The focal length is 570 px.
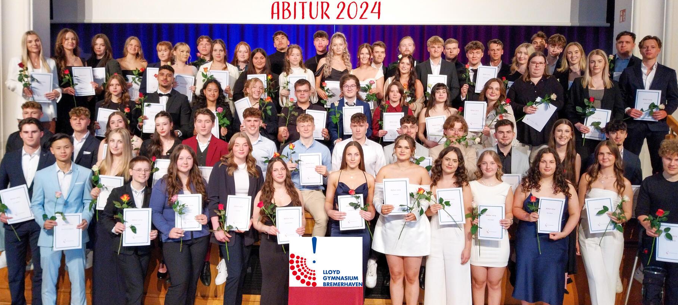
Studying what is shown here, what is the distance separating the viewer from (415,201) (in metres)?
4.40

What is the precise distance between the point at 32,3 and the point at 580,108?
642 cm

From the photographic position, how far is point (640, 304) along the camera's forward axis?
16.3 feet

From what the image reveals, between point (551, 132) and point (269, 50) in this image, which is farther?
point (269, 50)

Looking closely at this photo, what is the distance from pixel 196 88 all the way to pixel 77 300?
261 centimetres

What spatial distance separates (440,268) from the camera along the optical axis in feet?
14.9

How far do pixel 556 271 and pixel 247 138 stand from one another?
8.95ft

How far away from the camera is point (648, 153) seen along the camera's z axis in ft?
21.4

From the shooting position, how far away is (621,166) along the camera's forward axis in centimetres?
453

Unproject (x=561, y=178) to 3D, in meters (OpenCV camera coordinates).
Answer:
(1.77, 0.21, 4.48)

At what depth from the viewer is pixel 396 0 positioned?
8712mm

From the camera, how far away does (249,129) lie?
17.6ft

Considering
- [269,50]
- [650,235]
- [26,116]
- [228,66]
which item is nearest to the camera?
[650,235]

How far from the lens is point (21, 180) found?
4847 mm

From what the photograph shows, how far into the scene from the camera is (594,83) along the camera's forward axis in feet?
18.0

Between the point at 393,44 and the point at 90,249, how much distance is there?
604 centimetres

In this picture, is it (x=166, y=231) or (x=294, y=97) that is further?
(x=294, y=97)

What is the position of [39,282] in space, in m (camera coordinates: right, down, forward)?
(-2.53, 1.10, 4.80)

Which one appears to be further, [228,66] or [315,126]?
[228,66]

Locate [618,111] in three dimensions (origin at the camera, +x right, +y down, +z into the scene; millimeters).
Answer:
(2703, -396, 5428)

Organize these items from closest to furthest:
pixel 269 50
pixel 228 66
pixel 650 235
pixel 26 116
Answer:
pixel 650 235
pixel 26 116
pixel 228 66
pixel 269 50

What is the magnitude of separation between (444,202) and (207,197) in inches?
74.6

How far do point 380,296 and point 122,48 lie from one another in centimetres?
668
